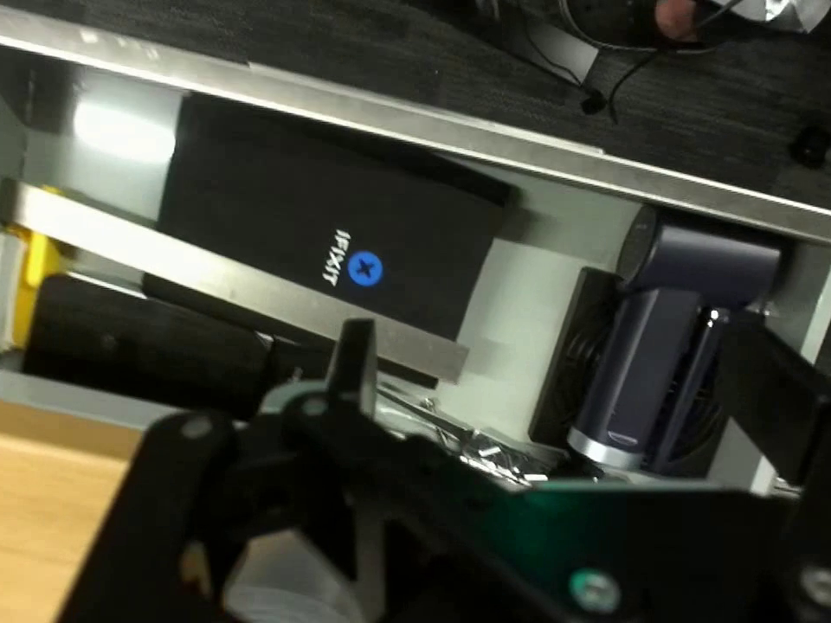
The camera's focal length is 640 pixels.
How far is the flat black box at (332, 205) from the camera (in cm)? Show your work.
Physical span: about 20.6 cm
Opposite edges: (176, 149), (483, 261)
Apparent span = sqrt((483 - 176)^2 + (261 - 149)^2) = 327 px
Distance = focal length * physical span / apparent span = 640 * 20.6 / 327 = 40.3 cm
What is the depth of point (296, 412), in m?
0.11
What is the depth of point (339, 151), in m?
0.40
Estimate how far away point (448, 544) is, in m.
0.08
